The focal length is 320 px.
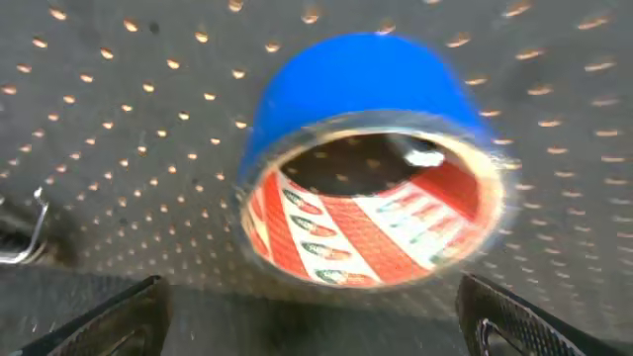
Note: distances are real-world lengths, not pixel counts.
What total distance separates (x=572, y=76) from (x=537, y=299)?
8.21 inches

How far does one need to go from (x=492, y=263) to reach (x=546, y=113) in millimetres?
126

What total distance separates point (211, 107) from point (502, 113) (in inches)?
4.82

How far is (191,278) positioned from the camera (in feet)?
0.900

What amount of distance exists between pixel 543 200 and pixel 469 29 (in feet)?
0.358

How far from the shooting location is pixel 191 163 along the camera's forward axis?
0.169 m

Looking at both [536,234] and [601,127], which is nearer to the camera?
[601,127]

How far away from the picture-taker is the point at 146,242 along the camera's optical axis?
23.5 centimetres

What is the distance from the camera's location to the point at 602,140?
13.8cm

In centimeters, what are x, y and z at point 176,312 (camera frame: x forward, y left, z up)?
(27.5, 11.8, -11.2)

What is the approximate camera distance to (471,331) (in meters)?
0.091

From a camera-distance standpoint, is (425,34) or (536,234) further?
(536,234)

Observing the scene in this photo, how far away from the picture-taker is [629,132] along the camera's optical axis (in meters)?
0.133

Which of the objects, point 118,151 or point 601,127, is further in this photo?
point 118,151

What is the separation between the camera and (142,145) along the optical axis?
0.161 meters

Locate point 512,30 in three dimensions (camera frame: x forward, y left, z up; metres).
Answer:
(0.108, -0.067, 0.051)

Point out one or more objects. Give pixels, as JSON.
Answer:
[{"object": "small metal peg", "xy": [424, 156]}]

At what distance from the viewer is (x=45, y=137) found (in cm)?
16.2
